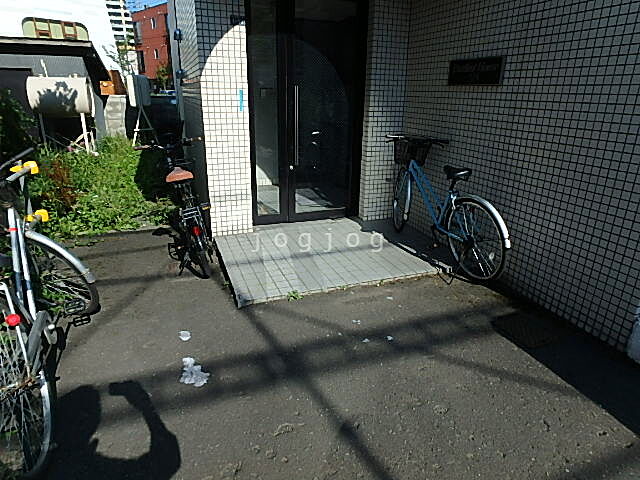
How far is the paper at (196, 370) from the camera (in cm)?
202.0
